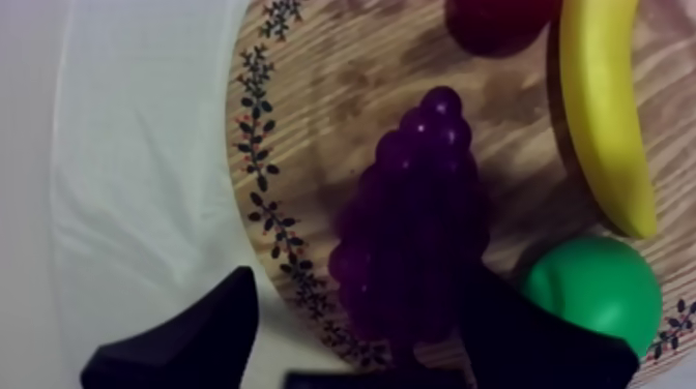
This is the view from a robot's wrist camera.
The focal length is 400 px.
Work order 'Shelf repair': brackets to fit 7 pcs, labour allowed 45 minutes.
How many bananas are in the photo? There is one banana.
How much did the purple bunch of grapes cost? Can't tell from the photo.
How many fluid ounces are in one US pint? One US pint contains 16 US fluid ounces.
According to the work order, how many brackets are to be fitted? 7 pcs
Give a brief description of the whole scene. Several fruit-like objects in different colours rest on a round wooden surface with a leafy pattern around its edge. Pale fabric lies to the left, and dark gripper fingers reach in from the bottom.
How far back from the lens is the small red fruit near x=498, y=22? 14.9 centimeters
